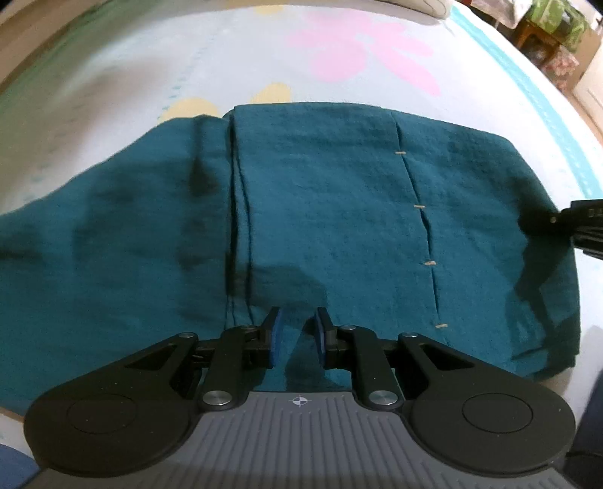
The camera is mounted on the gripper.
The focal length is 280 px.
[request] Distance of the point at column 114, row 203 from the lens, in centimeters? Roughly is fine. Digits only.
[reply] 16
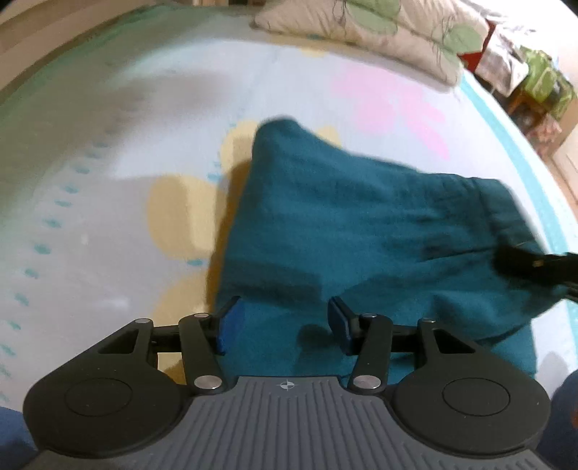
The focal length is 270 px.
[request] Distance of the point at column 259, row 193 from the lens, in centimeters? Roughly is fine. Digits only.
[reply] 17
